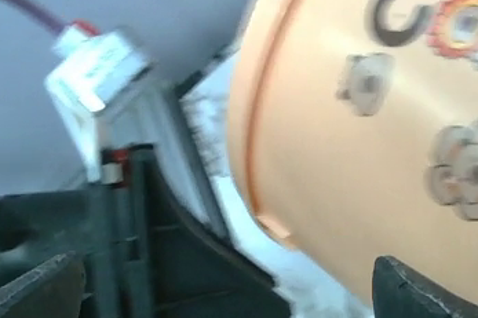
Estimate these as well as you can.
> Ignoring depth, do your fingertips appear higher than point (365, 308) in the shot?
Yes.
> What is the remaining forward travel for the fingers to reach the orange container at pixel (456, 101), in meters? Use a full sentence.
The forward distance from the fingertips along the approach axis to the orange container at pixel (456, 101) is 0.045 m.
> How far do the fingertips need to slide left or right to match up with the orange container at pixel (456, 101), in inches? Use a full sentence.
Measured sideways from the fingers, the position of the orange container at pixel (456, 101) is 2.7 in to the right.
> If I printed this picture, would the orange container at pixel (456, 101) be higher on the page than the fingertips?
Yes.
